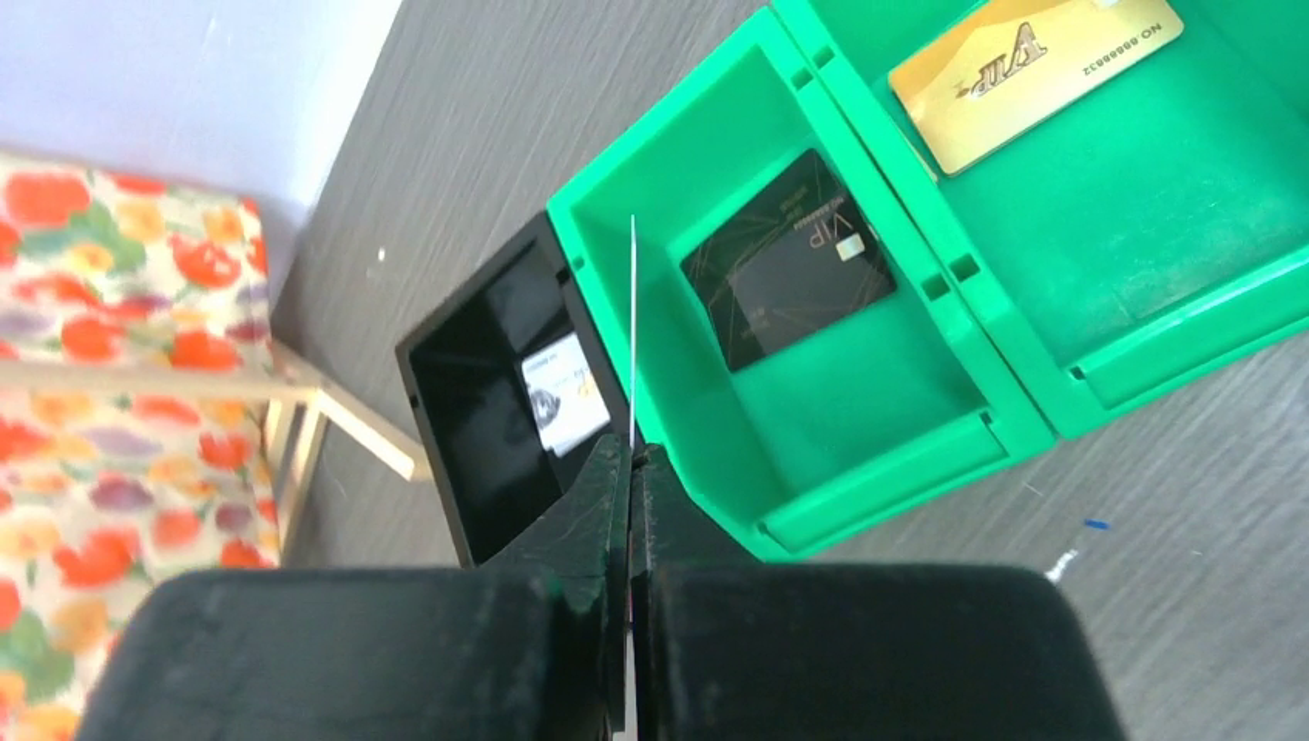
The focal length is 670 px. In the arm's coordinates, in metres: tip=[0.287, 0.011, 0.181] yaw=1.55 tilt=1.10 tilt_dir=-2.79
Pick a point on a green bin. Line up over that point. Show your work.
Green bin: pixel (815, 440)
Going straight down, the gripper lands at: (867, 453)
Offset right in the image ≈ -0.023 m
Offset up in the image ≈ 0.006 m
Image right, in the arm's axes = (cos(yaw), sin(yaw)) = (cos(1.55), sin(1.55)) = (0.021, 1.000)
Image up, in the arm's axes = (-sin(yaw), cos(yaw)) = (-1.000, 0.021)
Move = offset right * image right + offset up * image up = -0.023 * (0.021, 1.000) + 0.006 * (-1.000, 0.021) = (-0.006, -0.023) m
Goal = tip + move = (0.287, 0.011) + (-0.006, -0.023) = (0.281, -0.012) m
Length of the move = sqrt((-0.006)^2 + (-0.023)^2) = 0.024 m
Already lined up (within 0.02 m)? 0.024 >= 0.02, so no
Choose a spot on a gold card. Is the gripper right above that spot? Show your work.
Gold card: pixel (1028, 53)
Going straight down, the gripper lands at: (867, 453)
Offset right in the image ≈ 0.071 m
Offset up in the image ≈ 0.151 m
Image right, in the arm's axes = (cos(yaw), sin(yaw)) = (cos(1.55), sin(1.55)) = (0.021, 1.000)
Image up, in the arm's axes = (-sin(yaw), cos(yaw)) = (-1.000, 0.021)
Move = offset right * image right + offset up * image up = 0.071 * (0.021, 1.000) + 0.151 * (-1.000, 0.021) = (-0.150, 0.074) m
Goal = tip + move = (0.287, 0.011) + (-0.150, 0.074) = (0.137, 0.085) m
Length of the move = sqrt((-0.150)^2 + 0.074^2) = 0.167 m
Lined up (within 0.02 m)? 0.167 >= 0.02, so no
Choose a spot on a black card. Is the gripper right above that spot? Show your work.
Black card: pixel (788, 270)
Going straight down, the gripper lands at: (867, 453)
Offset right in the image ≈ -0.032 m
Offset up in the image ≈ 0.083 m
Image right, in the arm's axes = (cos(yaw), sin(yaw)) = (cos(1.55), sin(1.55)) = (0.021, 1.000)
Image up, in the arm's axes = (-sin(yaw), cos(yaw)) = (-1.000, 0.021)
Move = offset right * image right + offset up * image up = -0.032 * (0.021, 1.000) + 0.083 * (-1.000, 0.021) = (-0.084, -0.030) m
Goal = tip + move = (0.287, 0.011) + (-0.084, -0.030) = (0.203, -0.019) m
Length of the move = sqrt((-0.084)^2 + (-0.030)^2) = 0.089 m
Lined up (within 0.02 m)? 0.089 >= 0.02, so no
